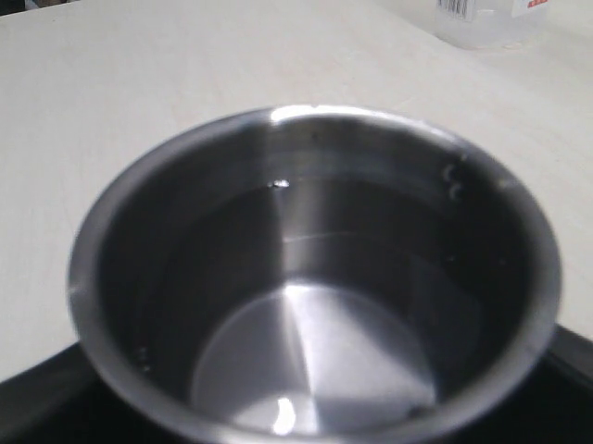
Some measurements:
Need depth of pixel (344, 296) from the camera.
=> It's about 4.9 in away.
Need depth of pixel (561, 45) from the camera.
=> It's about 11.7 in away.
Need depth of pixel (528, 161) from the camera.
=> It's about 8.3 in away.
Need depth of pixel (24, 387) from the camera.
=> It's about 2.4 in away.
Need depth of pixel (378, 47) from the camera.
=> It's about 12.5 in away.
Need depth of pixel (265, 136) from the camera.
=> It's about 3.9 in away.
